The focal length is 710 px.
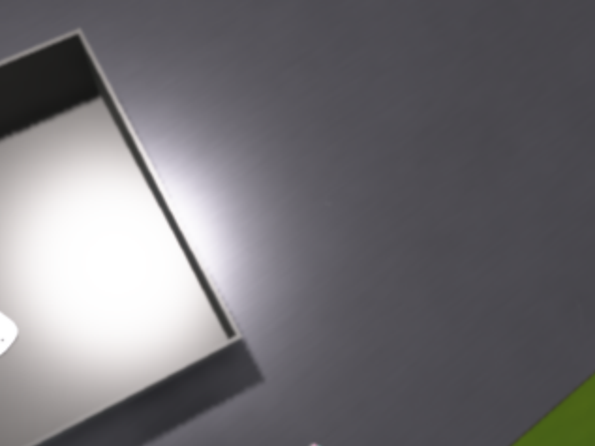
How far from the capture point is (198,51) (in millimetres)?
536

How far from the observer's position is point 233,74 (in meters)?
0.54

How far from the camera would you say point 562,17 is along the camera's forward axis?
58.5 cm

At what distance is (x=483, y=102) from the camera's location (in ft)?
1.83

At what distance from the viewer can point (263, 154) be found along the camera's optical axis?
0.52 m

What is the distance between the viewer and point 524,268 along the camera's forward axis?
53.1 cm

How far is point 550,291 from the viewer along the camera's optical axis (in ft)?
1.74

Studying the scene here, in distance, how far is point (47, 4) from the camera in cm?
52.9

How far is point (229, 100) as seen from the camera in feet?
1.74

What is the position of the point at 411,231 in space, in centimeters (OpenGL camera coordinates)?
(8.5, -0.7, -52.6)

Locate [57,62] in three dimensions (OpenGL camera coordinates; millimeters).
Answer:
(-150, 100, -454)

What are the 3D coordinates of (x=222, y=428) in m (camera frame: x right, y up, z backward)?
(-0.051, -0.142, -0.474)
